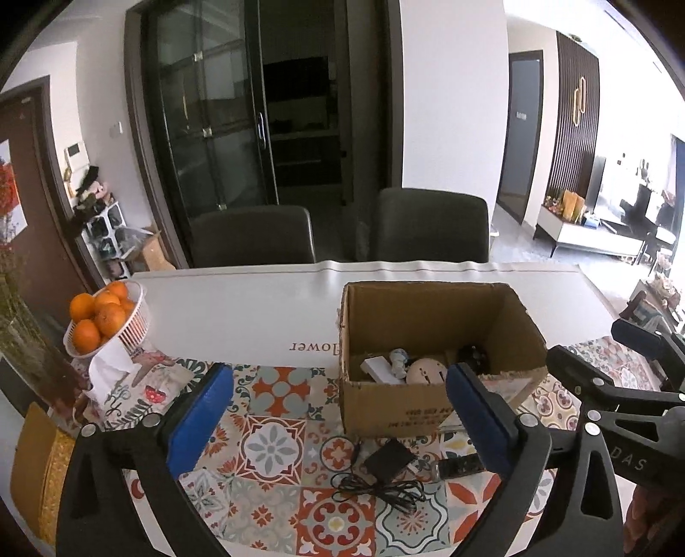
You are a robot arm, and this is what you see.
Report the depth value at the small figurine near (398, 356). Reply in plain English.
Roughly 0.380 metres from the viewpoint.

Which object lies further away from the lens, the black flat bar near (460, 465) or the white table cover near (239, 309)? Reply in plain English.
The white table cover is the farther one.

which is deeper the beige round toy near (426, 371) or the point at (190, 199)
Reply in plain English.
The point at (190, 199) is farther.

